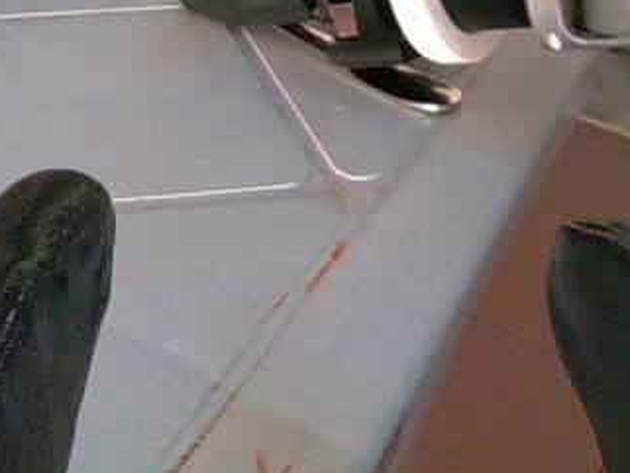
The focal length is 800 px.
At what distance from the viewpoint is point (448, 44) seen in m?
0.22

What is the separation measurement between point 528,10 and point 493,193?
0.05 m

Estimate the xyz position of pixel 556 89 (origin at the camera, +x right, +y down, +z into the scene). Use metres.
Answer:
(0.079, -0.049, 0.261)

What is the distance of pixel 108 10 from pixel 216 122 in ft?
0.27

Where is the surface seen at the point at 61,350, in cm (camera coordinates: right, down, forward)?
(-2.6, 1.2, 8.2)

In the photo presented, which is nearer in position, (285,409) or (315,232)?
(285,409)

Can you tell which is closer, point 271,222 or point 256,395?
point 256,395

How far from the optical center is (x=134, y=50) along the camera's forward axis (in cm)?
26.9

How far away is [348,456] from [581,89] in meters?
0.17

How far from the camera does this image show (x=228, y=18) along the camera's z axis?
268mm

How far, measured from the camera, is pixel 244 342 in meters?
0.18

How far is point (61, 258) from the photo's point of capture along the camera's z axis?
0.08 metres

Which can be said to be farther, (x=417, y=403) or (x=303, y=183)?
(x=303, y=183)

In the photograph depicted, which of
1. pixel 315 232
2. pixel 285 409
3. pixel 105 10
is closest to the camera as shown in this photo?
pixel 285 409

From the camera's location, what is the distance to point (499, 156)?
9.26 inches

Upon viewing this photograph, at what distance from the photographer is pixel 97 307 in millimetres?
98

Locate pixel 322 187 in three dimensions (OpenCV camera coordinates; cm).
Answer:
(0.2, -1.4, 22.2)

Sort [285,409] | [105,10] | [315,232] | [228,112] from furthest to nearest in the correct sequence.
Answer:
1. [105,10]
2. [228,112]
3. [315,232]
4. [285,409]

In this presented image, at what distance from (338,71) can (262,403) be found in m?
0.13

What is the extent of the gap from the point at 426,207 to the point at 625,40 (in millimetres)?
65

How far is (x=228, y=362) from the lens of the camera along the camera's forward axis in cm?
17.9

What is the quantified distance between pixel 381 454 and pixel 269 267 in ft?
0.18

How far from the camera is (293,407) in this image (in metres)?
0.17
